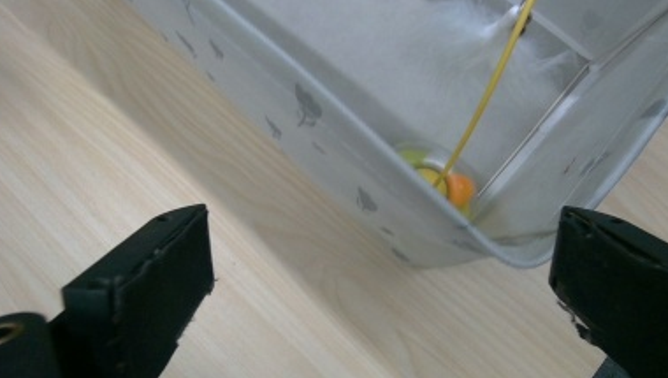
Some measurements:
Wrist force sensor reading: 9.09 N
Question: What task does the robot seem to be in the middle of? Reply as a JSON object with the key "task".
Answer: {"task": "reaching with an open gripper toward a container, possibly to pick something up"}

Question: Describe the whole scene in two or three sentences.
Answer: A grey-white container with a leaf-like pattern on its side sits on a light wood-grain surface. Inside it, a thin yellow stick leads down to a small colourful item with orange, yellow and green parts in one corner. Two dark gripper fingers, spread apart, show at the lower left and right of the view.

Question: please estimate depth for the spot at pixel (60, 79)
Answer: ~15.6 in

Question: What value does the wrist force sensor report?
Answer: 9.09 N

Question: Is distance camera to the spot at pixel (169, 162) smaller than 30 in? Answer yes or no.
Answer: yes

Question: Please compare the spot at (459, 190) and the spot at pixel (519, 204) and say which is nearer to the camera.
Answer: the spot at pixel (519, 204)

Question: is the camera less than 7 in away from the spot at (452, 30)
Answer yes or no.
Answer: no

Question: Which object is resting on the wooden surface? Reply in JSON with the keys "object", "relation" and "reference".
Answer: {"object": "grey container with a leaf-like pattern", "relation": "on", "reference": "wooden surface"}

